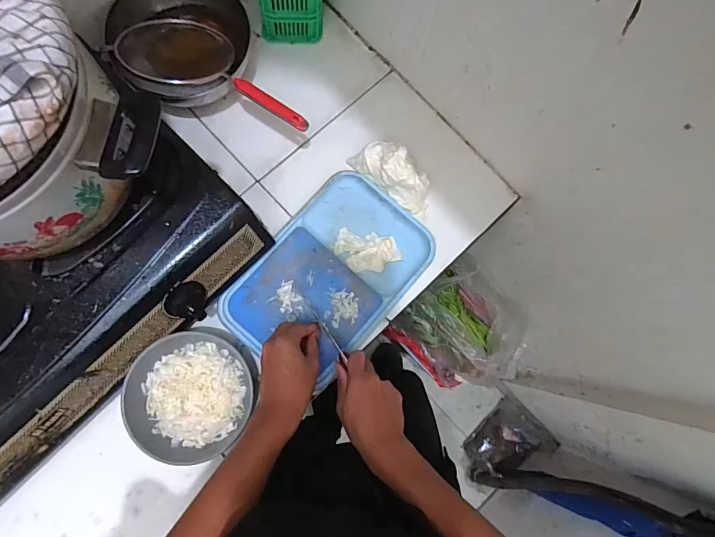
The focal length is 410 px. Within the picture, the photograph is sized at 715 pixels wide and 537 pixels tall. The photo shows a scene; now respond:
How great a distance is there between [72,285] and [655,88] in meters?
0.65

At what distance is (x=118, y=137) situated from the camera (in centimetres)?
35.5

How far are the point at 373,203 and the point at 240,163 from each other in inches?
8.53

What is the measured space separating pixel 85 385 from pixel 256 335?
0.21m

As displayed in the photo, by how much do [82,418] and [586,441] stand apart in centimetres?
112.8

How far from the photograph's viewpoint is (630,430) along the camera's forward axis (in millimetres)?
879

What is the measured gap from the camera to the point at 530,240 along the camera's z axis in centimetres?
74.8

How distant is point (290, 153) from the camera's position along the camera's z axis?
0.65 meters

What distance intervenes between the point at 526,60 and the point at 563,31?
5.7 cm

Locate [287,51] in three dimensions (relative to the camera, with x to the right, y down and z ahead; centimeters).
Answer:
(-11.8, -36.0, 67.9)

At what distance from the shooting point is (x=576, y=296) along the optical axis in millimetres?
776

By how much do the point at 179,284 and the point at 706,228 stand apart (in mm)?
626

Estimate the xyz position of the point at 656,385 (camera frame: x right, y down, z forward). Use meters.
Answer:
(0.536, 0.210, 0.755)

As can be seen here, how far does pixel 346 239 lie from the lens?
24.43 inches

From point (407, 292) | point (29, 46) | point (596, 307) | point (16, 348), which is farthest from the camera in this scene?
point (596, 307)

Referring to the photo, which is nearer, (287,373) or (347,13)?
(287,373)

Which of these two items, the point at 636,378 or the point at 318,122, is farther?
the point at 636,378

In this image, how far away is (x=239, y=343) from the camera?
1.913 feet

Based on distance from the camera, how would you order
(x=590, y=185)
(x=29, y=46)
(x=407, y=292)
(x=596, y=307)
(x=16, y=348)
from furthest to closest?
(x=596, y=307)
(x=407, y=292)
(x=590, y=185)
(x=16, y=348)
(x=29, y=46)

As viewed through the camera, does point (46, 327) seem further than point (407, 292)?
No

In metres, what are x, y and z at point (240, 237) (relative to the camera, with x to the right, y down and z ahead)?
(-0.154, -0.041, 0.533)

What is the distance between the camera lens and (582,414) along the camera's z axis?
104.4 centimetres

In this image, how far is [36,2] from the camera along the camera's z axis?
0.30 meters
